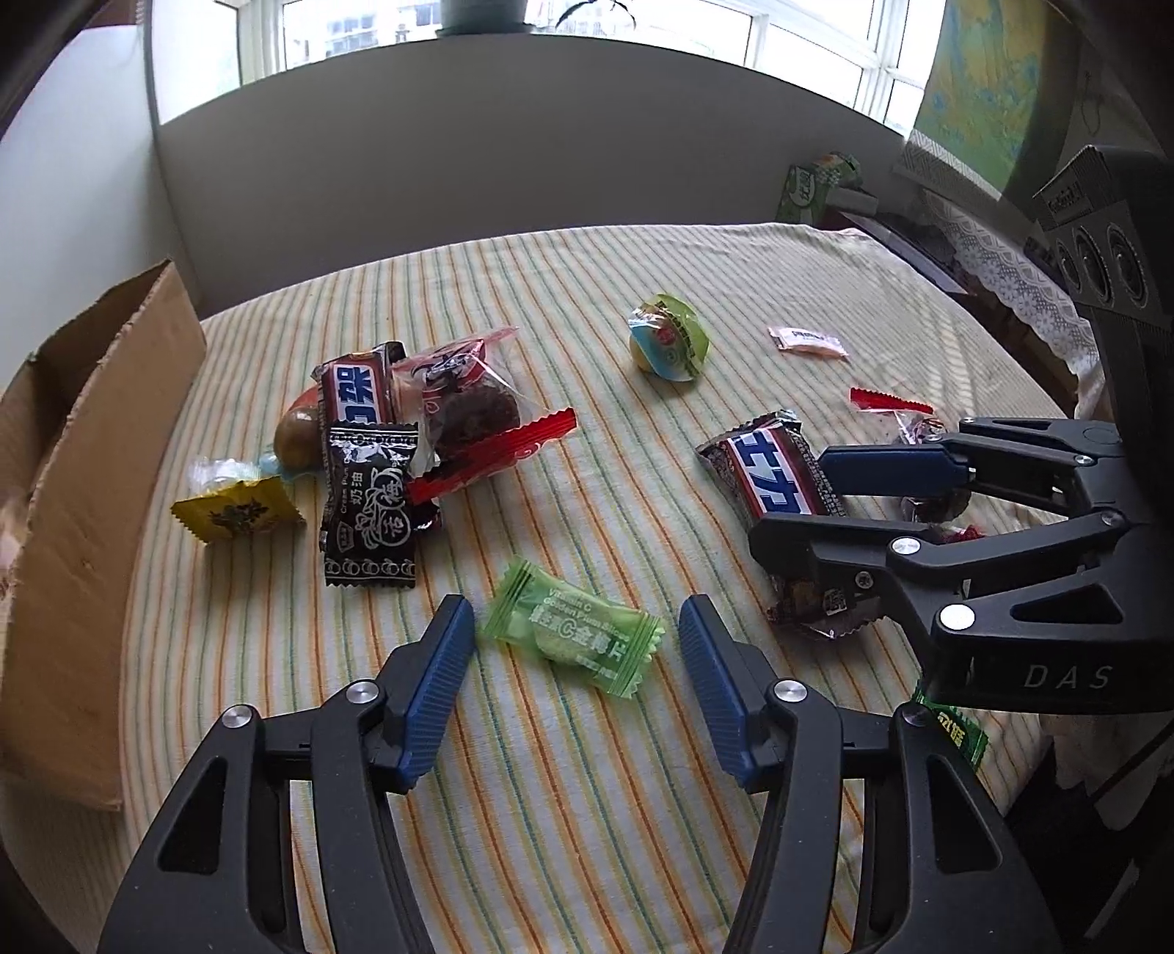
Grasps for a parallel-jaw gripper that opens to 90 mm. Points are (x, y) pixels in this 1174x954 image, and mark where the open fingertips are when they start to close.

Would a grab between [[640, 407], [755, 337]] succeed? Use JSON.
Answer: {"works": false, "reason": "misses"}

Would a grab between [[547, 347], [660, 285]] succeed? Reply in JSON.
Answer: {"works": false, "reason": "misses"}

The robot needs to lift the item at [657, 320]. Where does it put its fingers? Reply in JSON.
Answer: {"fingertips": [[605, 379], [715, 317]]}

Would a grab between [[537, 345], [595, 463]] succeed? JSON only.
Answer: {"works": false, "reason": "off_balance"}

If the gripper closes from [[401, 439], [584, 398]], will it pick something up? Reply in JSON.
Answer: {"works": false, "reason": "finger_hits_object"}

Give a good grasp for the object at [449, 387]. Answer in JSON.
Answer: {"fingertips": [[309, 471], [546, 412]]}

